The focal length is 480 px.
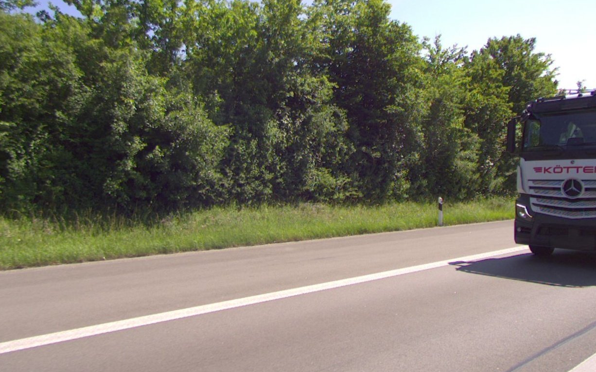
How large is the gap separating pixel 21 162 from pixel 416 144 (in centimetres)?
1818

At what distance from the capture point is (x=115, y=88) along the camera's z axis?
13143mm

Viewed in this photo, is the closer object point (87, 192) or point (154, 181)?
point (87, 192)

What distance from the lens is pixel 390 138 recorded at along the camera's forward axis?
75.4 ft

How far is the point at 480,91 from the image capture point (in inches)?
1094

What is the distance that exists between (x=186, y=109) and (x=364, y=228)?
6443mm

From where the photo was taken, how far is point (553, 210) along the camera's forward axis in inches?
377

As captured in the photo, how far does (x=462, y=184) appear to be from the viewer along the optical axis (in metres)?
26.4

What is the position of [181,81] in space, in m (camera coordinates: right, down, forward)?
(-3.87, -3.33, 15.77)

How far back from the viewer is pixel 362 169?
21.7 metres

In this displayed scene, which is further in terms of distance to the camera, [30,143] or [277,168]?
[277,168]

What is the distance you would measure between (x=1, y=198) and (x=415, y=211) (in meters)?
13.5

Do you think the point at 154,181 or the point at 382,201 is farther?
the point at 382,201

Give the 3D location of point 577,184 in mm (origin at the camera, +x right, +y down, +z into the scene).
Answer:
(5229, -30, 9272)

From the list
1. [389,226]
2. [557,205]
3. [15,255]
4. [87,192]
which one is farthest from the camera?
[389,226]

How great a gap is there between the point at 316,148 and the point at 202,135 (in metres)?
6.53

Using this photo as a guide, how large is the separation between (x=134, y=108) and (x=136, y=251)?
14.9ft

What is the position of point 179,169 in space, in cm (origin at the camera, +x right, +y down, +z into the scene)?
(-352, -46, 1412)

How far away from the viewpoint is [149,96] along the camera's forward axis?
13.4 metres

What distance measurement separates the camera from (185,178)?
45.5 ft

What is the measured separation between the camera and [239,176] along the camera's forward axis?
16439 mm

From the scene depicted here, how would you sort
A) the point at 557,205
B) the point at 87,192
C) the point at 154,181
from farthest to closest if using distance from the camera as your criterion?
the point at 154,181, the point at 87,192, the point at 557,205

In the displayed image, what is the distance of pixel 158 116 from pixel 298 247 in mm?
5425
